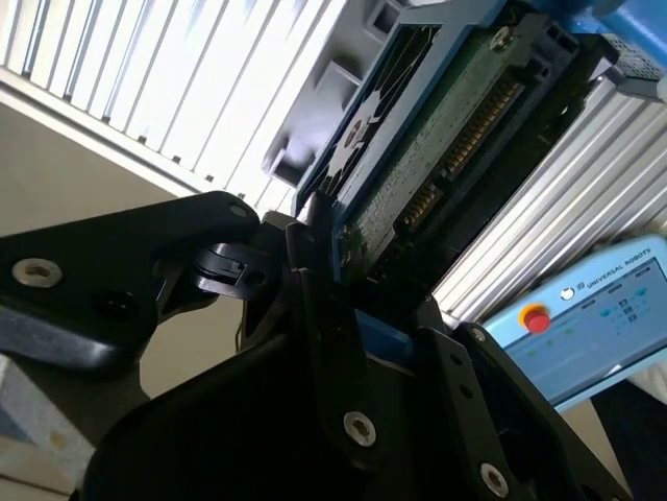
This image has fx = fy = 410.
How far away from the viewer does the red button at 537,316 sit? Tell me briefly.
Somewhere near 50.1 cm.
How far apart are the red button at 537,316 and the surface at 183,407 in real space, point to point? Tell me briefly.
Best guess: 52.0 cm.
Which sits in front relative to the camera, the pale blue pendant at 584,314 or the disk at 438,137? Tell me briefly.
That would be the disk.
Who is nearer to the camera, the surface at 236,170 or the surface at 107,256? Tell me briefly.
the surface at 107,256
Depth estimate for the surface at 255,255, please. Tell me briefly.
Estimated at 10.1 cm.
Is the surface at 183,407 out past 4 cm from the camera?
Yes.
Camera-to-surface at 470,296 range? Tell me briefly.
I'd say 55.2 cm.
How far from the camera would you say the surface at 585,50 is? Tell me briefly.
About 8.4 cm from the camera.
